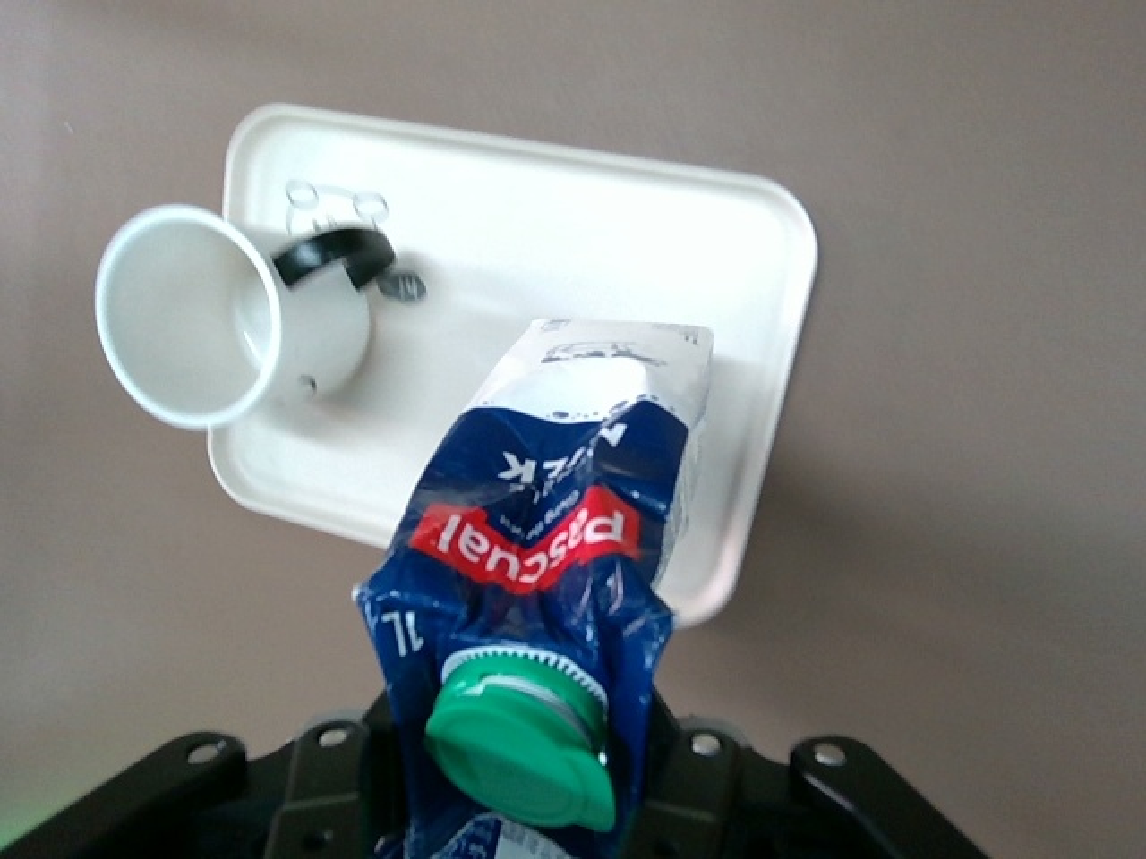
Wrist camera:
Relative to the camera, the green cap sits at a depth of 4 in.
